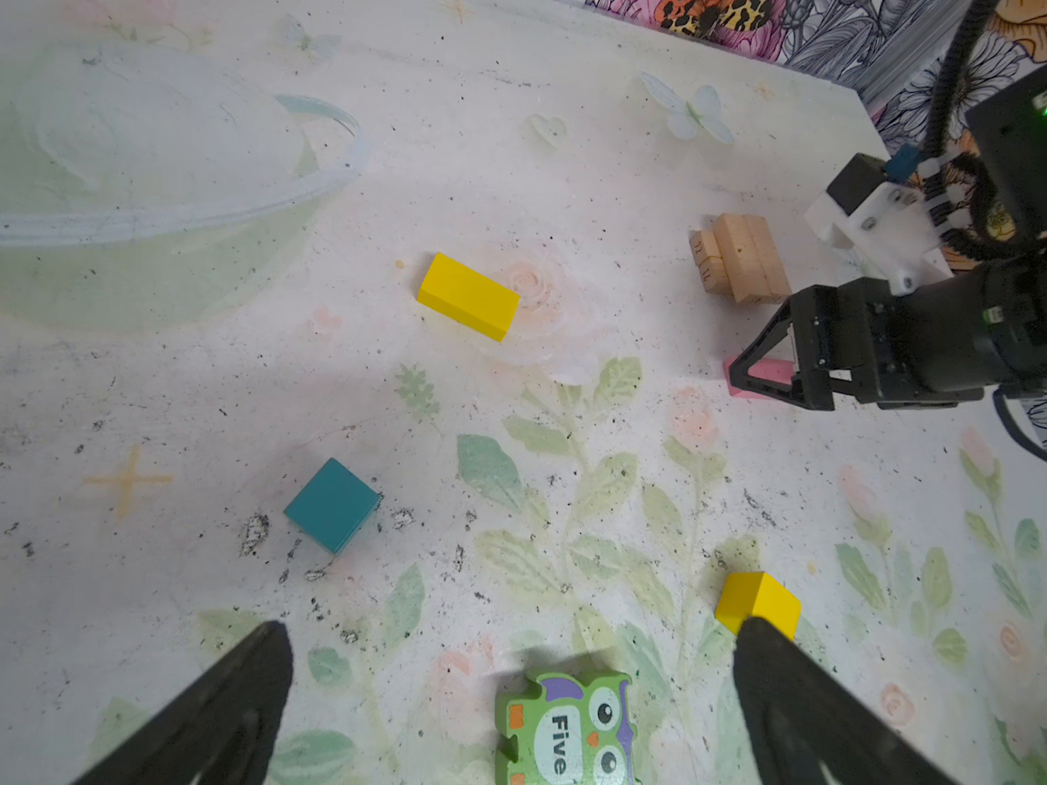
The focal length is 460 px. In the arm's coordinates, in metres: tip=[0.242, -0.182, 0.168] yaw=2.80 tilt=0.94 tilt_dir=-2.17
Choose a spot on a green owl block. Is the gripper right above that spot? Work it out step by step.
Green owl block: pixel (565, 729)
Going straight down, the gripper lands at: (409, 631)
Offset right in the picture ≈ 0.076 m
Offset up in the picture ≈ -0.041 m
Picture right, in the arm's axes = (cos(yaw), sin(yaw)) = (cos(2.80), sin(2.80)) = (-0.942, 0.335)
Picture up, in the arm's axes = (-sin(yaw), cos(yaw)) = (-0.335, -0.942)
Move = offset right × picture right + offset up × picture up = 0.076 × (-0.942, 0.335) + (-0.041) × (-0.335, -0.942) = (-0.058, 0.064) m
New position = tip + move = (0.242, -0.182) + (-0.058, 0.064) = (0.184, -0.118) m
Length of the move = √((-0.058)² + 0.064²) = 0.086 m
Lined up (within 0.02 m)? 0.086 ≥ 0.02, so no
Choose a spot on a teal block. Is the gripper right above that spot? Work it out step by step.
Teal block: pixel (336, 503)
Going straight down, the gripper lands at: (409, 631)
Offset right in the picture ≈ -0.042 m
Offset up in the picture ≈ 0.050 m
Picture right, in the arm's axes = (cos(yaw), sin(yaw)) = (cos(2.80), sin(2.80)) = (-0.942, 0.335)
Picture up, in the arm's axes = (-sin(yaw), cos(yaw)) = (-0.335, -0.942)
Move = offset right × picture right + offset up × picture up = -0.042 × (-0.942, 0.335) + 0.050 × (-0.335, -0.942) = (0.023, -0.061) m
New position = tip + move = (0.242, -0.182) + (0.023, -0.061) = (0.265, -0.243) m
Length of the move = √(0.023² + (-0.061)²) = 0.065 m
Lined up (within 0.02 m)? 0.065 ≥ 0.02, so no
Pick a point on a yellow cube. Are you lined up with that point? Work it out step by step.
Yellow cube: pixel (756, 594)
Going straight down, the gripper lands at: (409, 631)
Offset right in the picture ≈ 0.198 m
Offset up in the picture ≈ 0.015 m
Picture right, in the arm's axes = (cos(yaw), sin(yaw)) = (cos(2.80), sin(2.80)) = (-0.942, 0.335)
Picture up, in the arm's axes = (-sin(yaw), cos(yaw)) = (-0.335, -0.942)
Move = offset right × picture right + offset up × picture up = 0.198 × (-0.942, 0.335) + 0.015 × (-0.335, -0.942) = (-0.192, 0.052) m
New position = tip + move = (0.242, -0.182) + (-0.192, 0.052) = (0.050, -0.130) m
Length of the move = √((-0.192)² + 0.052²) = 0.199 m
Lined up (within 0.02 m)? 0.199 ≥ 0.02, so no
